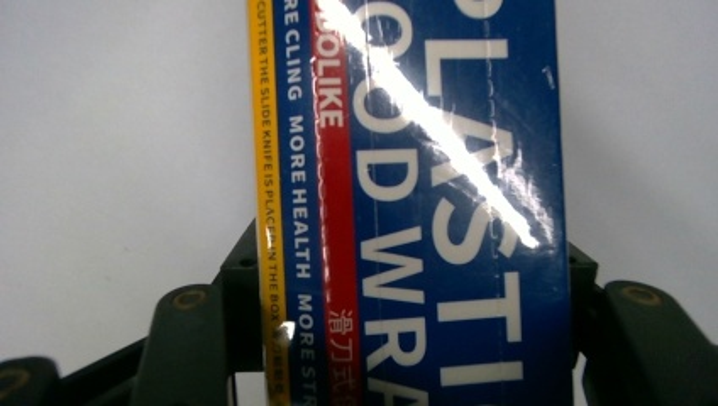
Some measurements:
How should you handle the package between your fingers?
Grip it firmly enough that its glossy surface doesn't slip, but gently enough not to crush it.
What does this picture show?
It shows a glossy blue box of plastic food wrap between the dark fingers of a gripper, against a plain pale background.
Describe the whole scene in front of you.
My dark gripper fingers are on either side of a shiny blue package with a red band and a yellow strip, printed with large white lettering. A bright streak of glare runs across its glossy front. The background is a plain, pale surface.
How far from the camera would you say the box at (x=441, y=170) is?
6.7 centimetres
